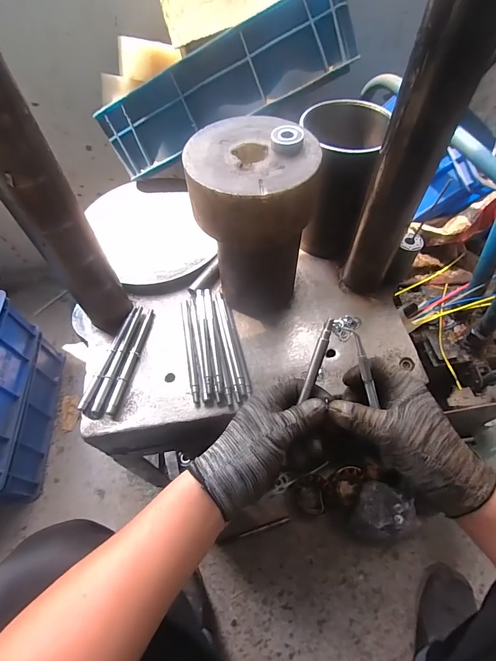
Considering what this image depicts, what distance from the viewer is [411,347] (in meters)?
0.479

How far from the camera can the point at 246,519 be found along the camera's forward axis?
0.747 meters

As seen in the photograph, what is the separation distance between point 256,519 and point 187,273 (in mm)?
554

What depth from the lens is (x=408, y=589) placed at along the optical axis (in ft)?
2.267

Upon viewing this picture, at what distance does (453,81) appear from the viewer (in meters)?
0.298

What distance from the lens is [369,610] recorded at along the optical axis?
0.666 metres

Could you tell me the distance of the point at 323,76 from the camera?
0.536 m

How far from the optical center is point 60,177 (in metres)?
0.336

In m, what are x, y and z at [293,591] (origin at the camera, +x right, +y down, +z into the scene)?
(0.093, 0.532, 0.694)

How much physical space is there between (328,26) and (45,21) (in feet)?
1.775

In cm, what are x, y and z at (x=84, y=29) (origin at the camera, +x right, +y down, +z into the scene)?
(-31.9, -58.9, 66.6)

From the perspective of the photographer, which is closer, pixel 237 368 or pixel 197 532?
pixel 197 532

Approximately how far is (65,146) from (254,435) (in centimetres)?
91.2

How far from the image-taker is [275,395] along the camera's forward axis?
359 mm

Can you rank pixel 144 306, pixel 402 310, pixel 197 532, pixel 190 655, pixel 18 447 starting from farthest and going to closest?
1. pixel 18 447
2. pixel 402 310
3. pixel 144 306
4. pixel 190 655
5. pixel 197 532

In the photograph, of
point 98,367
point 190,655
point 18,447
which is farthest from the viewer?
point 18,447

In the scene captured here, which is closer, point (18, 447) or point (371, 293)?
point (371, 293)

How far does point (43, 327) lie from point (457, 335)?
107.3 centimetres

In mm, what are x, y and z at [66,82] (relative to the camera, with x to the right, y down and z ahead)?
(-382, -524, 719)

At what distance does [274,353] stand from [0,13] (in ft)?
2.617

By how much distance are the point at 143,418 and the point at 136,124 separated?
0.486m

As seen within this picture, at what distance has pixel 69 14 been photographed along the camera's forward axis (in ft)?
2.120

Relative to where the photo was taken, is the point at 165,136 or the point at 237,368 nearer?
the point at 237,368
